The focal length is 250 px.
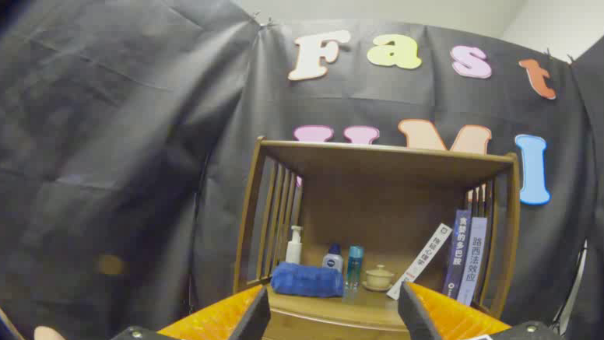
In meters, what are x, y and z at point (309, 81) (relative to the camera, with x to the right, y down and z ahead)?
(0.022, -0.432, 1.021)

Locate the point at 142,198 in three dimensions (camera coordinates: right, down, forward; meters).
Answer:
(-0.473, 0.083, 0.638)

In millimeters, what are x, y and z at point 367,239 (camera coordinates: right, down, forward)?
(199, 243, 737)

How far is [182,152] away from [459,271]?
88.9cm

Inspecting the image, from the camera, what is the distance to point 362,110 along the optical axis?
2.939 ft

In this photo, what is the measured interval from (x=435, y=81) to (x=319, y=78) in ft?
1.572

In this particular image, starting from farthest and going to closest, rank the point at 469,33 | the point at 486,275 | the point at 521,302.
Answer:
1. the point at 469,33
2. the point at 521,302
3. the point at 486,275

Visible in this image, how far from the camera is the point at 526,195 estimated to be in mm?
630

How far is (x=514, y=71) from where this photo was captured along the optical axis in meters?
0.791

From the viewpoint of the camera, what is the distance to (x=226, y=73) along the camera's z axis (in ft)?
3.331

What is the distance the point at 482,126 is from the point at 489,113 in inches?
3.50

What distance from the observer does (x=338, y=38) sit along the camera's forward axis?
1.097 meters

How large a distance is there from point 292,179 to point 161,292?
0.635 m

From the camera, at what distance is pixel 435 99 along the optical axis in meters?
0.838

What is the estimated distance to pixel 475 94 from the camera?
0.803 m

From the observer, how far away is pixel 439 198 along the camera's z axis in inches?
27.79

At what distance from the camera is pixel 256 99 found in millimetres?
1031

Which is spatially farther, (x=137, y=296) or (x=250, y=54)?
(x=250, y=54)

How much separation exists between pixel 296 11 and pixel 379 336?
1.801 meters

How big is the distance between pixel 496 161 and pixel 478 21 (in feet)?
4.767

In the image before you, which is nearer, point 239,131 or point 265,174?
point 265,174

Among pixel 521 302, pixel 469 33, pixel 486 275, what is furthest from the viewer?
pixel 469 33
